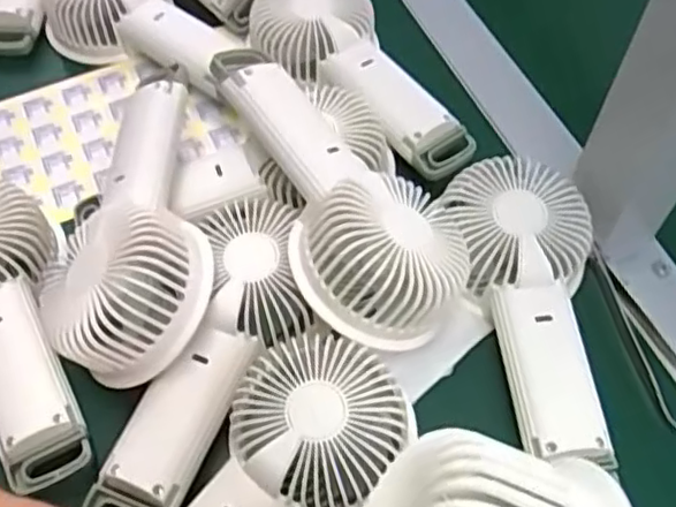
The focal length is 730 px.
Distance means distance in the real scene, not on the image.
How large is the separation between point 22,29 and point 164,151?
0.19 m

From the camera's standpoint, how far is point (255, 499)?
31.6 centimetres

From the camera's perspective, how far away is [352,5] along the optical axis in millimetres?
464

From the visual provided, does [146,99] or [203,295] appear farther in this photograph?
[146,99]

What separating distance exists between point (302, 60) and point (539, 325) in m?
0.22

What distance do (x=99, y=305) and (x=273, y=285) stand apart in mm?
85

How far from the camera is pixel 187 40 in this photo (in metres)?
0.49

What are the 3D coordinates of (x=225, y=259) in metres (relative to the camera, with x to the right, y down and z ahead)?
(-0.057, 0.003, 0.367)

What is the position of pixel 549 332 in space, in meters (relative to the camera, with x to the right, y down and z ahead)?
(0.104, 0.039, 0.361)

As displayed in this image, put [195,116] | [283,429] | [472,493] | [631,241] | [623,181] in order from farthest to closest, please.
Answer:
1. [195,116]
2. [631,241]
3. [623,181]
4. [283,429]
5. [472,493]

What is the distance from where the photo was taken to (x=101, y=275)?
0.34 m

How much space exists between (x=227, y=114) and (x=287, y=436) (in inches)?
9.21

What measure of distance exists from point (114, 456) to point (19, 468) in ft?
0.15

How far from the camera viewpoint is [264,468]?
0.32m

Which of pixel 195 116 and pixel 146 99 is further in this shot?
pixel 195 116

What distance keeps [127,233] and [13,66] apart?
8.57 inches

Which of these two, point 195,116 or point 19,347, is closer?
point 19,347

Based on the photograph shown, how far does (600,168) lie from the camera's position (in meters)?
0.38

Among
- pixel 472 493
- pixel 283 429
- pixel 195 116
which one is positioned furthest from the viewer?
pixel 195 116

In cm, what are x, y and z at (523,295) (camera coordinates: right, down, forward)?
(9.3, 2.1, 36.7)

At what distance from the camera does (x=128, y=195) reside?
372 millimetres

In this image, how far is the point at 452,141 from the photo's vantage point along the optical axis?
43.2 centimetres

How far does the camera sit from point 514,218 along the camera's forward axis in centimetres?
37.7
